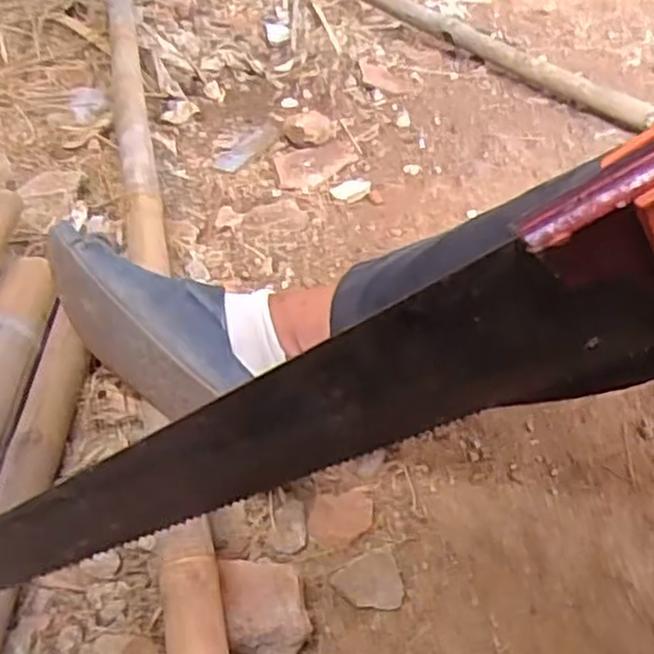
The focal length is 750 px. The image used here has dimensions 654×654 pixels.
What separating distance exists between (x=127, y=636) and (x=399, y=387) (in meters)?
0.385

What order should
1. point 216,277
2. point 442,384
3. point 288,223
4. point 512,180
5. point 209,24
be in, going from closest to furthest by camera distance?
1. point 442,384
2. point 216,277
3. point 288,223
4. point 512,180
5. point 209,24

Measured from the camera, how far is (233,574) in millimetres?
589

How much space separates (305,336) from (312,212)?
18.81 inches

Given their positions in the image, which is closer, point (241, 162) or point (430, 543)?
point (430, 543)

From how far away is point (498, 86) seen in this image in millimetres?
1376

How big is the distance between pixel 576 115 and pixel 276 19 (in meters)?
0.680

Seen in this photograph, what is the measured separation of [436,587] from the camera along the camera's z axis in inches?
25.33

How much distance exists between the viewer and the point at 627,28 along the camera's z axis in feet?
5.630

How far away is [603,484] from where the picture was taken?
711 mm

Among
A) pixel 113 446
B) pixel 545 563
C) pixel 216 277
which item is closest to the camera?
pixel 545 563

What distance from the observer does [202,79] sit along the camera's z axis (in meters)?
1.384

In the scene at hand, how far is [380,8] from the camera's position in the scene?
5.562ft

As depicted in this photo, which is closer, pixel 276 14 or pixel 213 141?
pixel 213 141

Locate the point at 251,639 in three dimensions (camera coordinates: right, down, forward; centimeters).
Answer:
(-5.5, 23.2, 56.3)

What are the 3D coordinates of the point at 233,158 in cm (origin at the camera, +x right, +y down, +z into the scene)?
(-13.8, -25.4, 114.3)

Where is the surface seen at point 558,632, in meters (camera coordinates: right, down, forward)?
(0.192, 0.252, 0.607)

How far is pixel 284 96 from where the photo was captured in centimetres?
135.5

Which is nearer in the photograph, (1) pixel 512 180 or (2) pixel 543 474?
(2) pixel 543 474

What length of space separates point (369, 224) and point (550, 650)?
0.611 meters

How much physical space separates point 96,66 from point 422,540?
99.9 cm

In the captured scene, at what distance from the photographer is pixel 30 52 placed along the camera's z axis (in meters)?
1.300

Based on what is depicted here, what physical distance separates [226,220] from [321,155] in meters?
0.232
